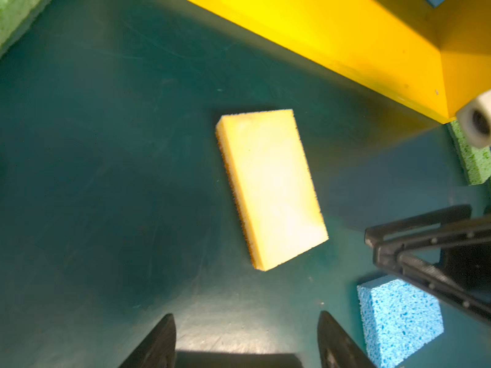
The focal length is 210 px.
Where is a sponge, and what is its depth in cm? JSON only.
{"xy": [272, 188], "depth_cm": 16.2}
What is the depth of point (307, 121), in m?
0.218
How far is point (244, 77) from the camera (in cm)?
19.1
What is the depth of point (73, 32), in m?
0.138
